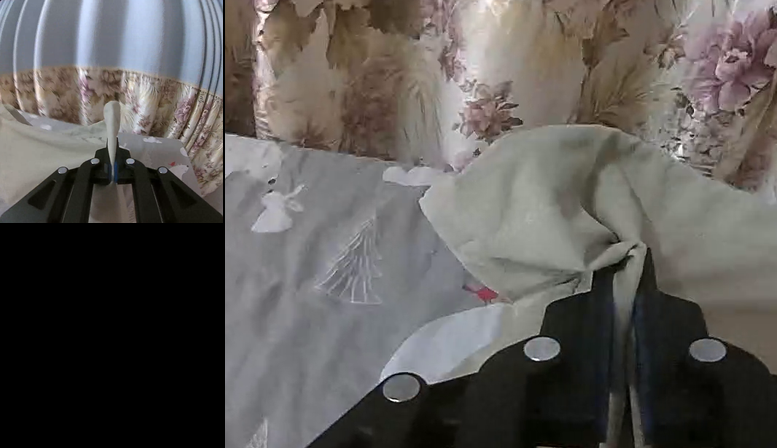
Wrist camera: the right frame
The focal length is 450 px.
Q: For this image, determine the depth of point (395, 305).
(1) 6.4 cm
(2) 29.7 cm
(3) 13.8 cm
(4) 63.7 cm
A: 2
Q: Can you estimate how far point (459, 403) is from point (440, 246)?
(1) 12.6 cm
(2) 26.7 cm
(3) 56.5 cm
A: 2
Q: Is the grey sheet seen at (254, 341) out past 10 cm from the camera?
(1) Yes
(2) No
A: 1
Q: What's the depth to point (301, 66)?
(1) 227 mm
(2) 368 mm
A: 2
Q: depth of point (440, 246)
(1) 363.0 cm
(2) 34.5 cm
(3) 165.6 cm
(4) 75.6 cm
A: 2
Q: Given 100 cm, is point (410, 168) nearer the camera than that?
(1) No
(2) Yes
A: 2
